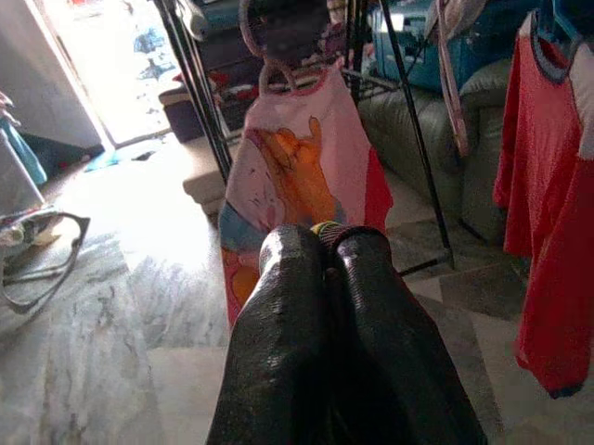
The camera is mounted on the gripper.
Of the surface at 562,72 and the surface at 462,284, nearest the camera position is the surface at 562,72.
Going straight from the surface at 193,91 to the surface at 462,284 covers 37.6 inches.
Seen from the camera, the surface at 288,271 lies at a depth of 2.8 inches.
